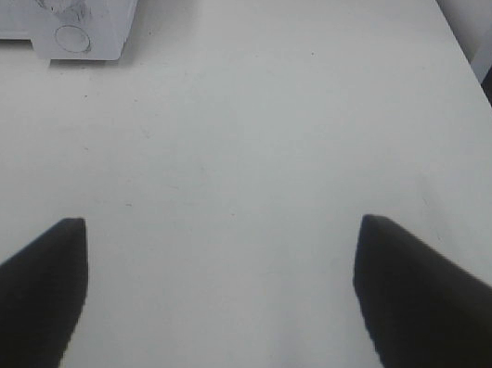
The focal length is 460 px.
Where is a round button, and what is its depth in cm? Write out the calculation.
Location: (71, 38)
Edges: (56, 38), (88, 38)
Apparent span = 88 - 56 = 32 px
Real span ≈ 3.4 cm
Depth = focal length × real span / apparent span = 460 × 3.4 / 32 = 48.9 cm
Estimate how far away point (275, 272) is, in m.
0.356
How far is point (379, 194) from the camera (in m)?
0.404
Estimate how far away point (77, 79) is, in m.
0.515
